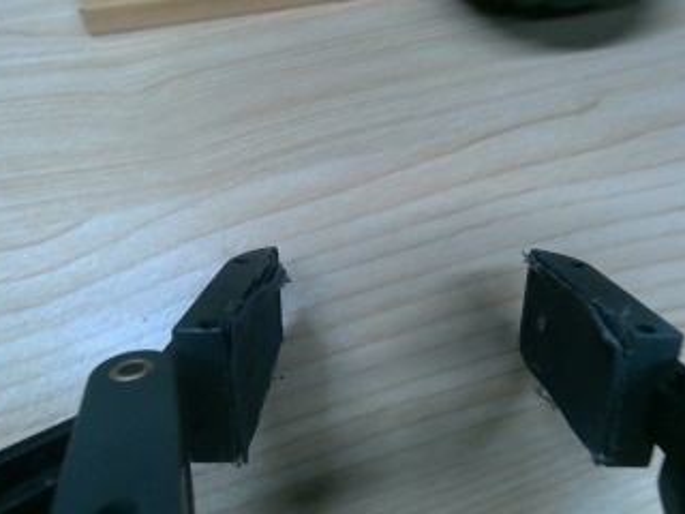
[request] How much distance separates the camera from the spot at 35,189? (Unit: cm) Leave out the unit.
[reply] 13.9
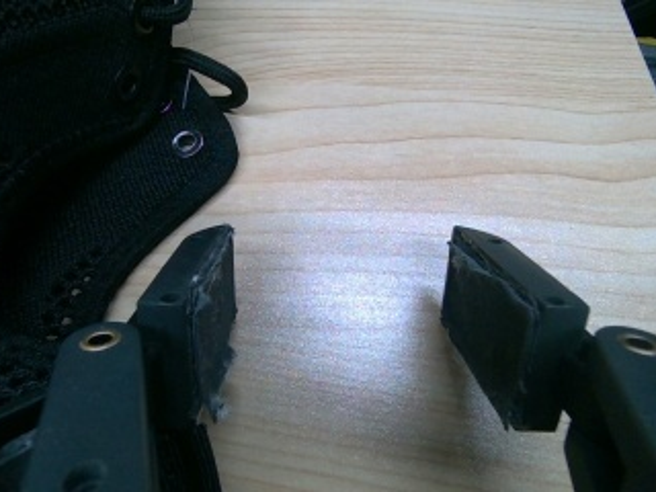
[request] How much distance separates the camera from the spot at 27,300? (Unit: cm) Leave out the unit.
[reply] 10.6
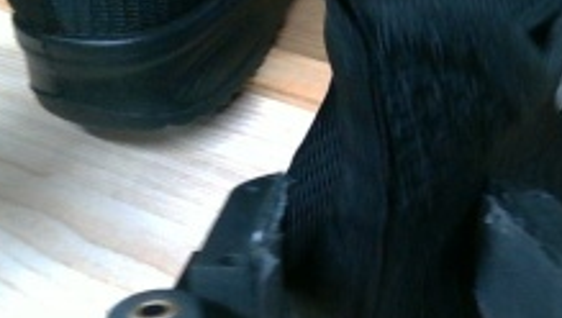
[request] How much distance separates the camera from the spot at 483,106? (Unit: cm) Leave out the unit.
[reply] 8.8
